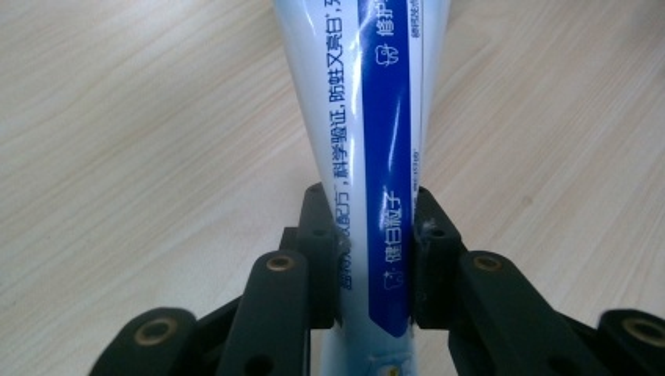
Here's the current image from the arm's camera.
[request] Which is nearer to the camera, would you say: the spot at <229, 207> or the spot at <399, 215>? Reply in plain English.
[reply] Closer: the spot at <399, 215>
[request] How far into the scene is the spot at <258, 132>, counting from the camera? Round it. Reply in plain English.
[reply] Roughly 19 cm.
[request] depth from camera for the spot at <188, 242>
Round it. Reply in plain English.
[reply] That's 17 cm.
[request] Am I right that the spot at <102, 46> is closer to the camera than the spot at <295, 22>, or not? (yes/no)
[reply] No
[request] Tell me the distance from the camera to the spot at <416, 267>. Round it. Reply in plain English.
[reply] 8 cm from the camera.
